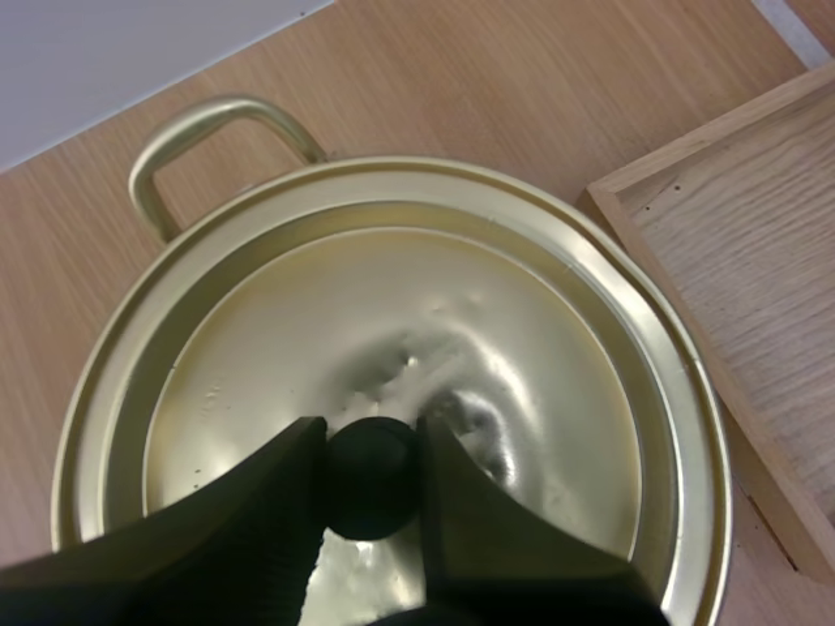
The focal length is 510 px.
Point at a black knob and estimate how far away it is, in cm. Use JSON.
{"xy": [375, 481], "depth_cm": 11.2}
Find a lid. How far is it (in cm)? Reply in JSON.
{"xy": [548, 339], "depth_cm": 13.7}
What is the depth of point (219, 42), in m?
0.239
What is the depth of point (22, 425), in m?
0.214
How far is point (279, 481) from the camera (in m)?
0.092
